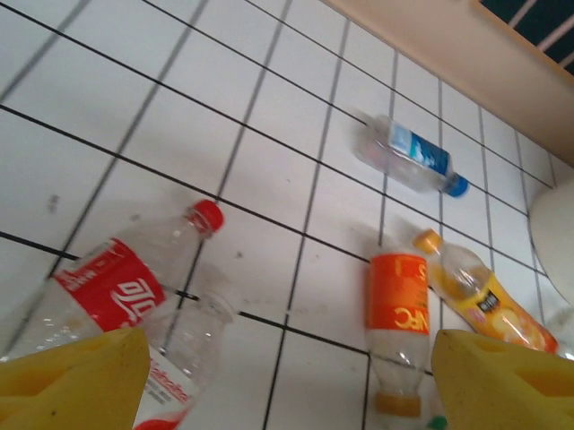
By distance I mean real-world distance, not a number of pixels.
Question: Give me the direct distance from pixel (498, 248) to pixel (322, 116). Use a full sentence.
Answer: The distance from pixel (498, 248) to pixel (322, 116) is 33.0 cm.

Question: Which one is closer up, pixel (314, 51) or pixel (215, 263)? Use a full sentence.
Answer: In the comparison between pixel (314, 51) and pixel (215, 263), the closer to the camera is pixel (215, 263).

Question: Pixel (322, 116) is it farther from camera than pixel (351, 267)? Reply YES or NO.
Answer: YES

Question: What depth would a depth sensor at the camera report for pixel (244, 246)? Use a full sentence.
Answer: The picture puts pixel (244, 246) at a depth of 34.7 cm.

